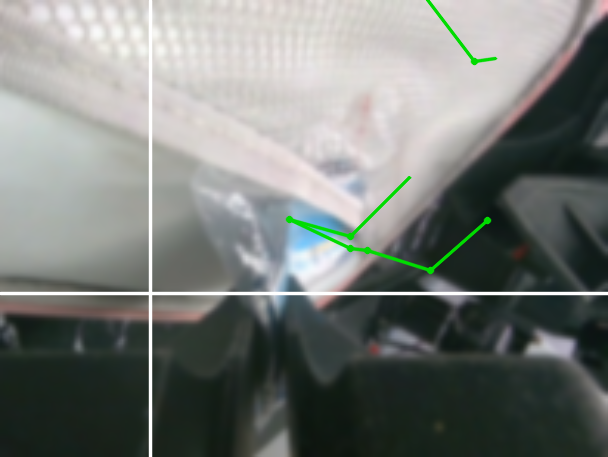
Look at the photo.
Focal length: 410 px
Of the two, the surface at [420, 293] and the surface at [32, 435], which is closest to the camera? the surface at [32, 435]
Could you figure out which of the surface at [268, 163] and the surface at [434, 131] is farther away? the surface at [434, 131]
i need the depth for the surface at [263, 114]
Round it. 0.11 m
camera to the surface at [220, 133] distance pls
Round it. 0.10 m
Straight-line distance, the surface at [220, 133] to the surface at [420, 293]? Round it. 0.48 m
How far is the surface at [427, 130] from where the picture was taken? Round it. 0.18 m
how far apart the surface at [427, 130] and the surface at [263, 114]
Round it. 0.10 m
